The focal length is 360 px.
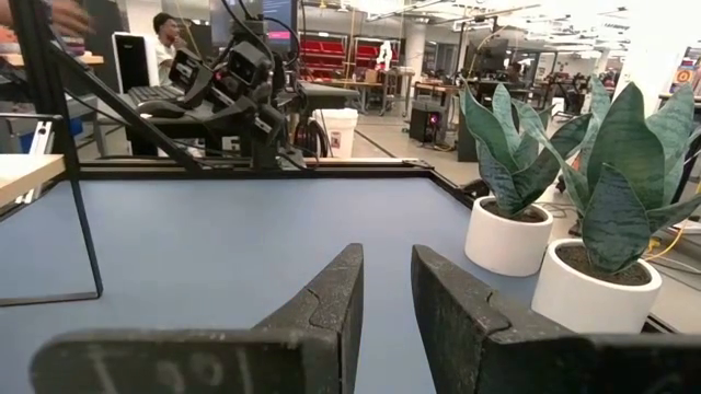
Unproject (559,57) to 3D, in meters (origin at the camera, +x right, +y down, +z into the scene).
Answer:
(2.573, -1.782, 4.411)

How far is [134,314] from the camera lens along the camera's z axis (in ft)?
1.10

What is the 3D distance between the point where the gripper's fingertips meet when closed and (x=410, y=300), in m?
0.30

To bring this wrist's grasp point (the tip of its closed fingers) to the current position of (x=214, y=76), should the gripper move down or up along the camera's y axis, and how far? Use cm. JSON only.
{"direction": "up", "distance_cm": 20.7}

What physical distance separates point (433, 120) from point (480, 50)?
1095mm

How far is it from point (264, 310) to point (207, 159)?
0.51 metres

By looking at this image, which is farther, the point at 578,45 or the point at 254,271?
the point at 578,45

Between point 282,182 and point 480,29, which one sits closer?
point 282,182

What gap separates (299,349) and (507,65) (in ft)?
16.79

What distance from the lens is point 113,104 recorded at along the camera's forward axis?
0.60 meters

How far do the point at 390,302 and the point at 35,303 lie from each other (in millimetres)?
355

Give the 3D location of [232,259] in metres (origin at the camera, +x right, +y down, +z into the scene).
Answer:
(-0.153, 0.077, 0.443)

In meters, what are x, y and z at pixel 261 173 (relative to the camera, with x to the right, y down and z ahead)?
(-0.202, -0.055, 0.764)

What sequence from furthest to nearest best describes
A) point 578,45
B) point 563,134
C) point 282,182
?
point 578,45 > point 282,182 > point 563,134

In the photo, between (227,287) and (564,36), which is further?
(564,36)

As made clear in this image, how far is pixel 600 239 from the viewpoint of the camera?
33.6 cm

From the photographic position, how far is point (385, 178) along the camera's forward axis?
0.83m

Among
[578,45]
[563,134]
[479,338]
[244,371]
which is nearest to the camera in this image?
[244,371]

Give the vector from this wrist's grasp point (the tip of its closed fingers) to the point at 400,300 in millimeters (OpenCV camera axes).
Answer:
(40, 93, 279)

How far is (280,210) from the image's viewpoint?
0.61 m

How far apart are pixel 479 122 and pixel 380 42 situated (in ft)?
15.71

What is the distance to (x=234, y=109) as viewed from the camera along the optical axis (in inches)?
21.51

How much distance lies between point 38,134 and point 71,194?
0.431 ft

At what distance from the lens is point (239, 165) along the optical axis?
2.527 feet

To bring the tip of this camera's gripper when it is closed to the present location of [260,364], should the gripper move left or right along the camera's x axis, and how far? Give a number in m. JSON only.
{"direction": "left", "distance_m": 0.020}

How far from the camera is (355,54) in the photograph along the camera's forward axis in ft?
15.60

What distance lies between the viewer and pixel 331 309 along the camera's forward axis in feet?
0.22
